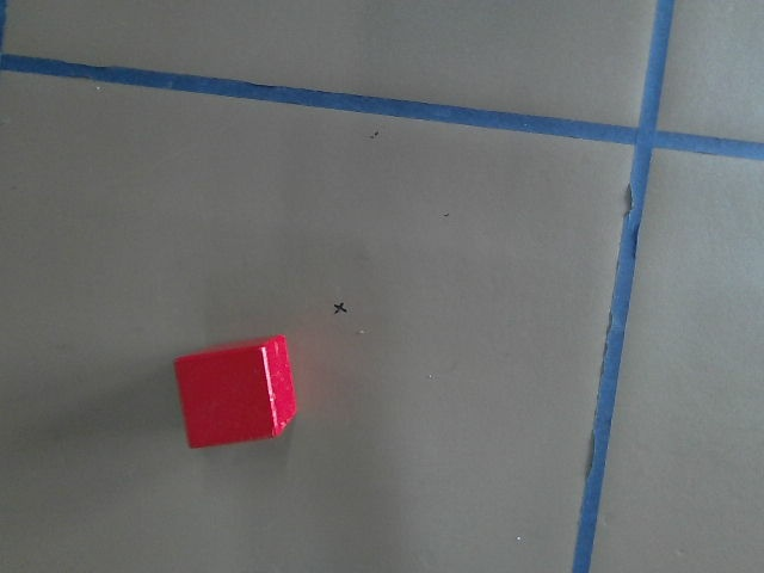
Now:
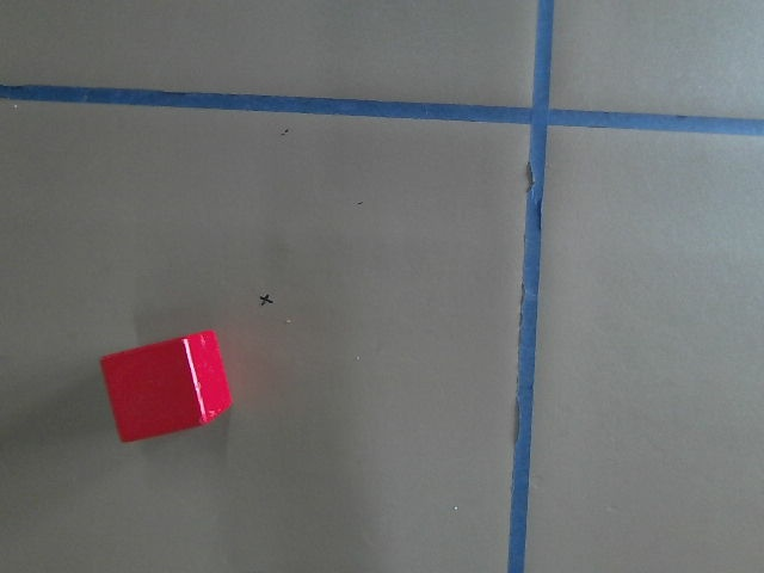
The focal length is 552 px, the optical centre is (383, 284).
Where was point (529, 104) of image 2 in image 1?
[635, 124]
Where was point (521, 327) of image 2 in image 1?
[604, 358]
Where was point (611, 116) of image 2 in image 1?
[722, 143]
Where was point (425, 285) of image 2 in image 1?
[507, 307]
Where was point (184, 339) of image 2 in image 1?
[262, 347]
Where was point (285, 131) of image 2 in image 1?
[374, 134]
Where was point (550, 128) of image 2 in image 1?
[656, 151]
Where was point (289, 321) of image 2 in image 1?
[362, 332]
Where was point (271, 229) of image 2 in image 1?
[351, 236]
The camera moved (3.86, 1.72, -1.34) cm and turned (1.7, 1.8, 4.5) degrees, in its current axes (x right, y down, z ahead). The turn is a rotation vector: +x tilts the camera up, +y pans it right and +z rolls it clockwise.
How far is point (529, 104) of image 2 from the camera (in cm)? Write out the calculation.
Same point in image 1: (635, 124)
Lens distortion: small
Corrected for the turn = (635, 124) rotated by (-1.7, -1.8, -4.5) degrees = (600, 125)
Shift in x = 600 − 529 = 71 px
Pixels from centre = 600 − 383 = 217 px
Depth = (focal length × move right − pixels from centre × move ahead) / shift = (552 × 3.86 − 217 × (-1.34)) / 71 = (2130.72 − (-290.78)) / 71 = 2421.5 / 71 = 34.1 cm
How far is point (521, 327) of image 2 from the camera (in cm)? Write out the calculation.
Same point in image 1: (604, 358)
Lens distortion: small
Corrected for the turn = (604, 358) rotated by (-1.7, -1.8, -4.5) degrees = (591, 357)
Shift in x = 591 − 521 = 70 px
Pixels from centre = 591 − 383 = 208 px
Depth = (focal length × move right − pixels from centre × move ahead) / shift = (552 × 3.86 − 208 × (-1.34)) / 70 = (2130.72 − (-278.72)) / 70 = 2409.44 / 70 = 34.4 cm
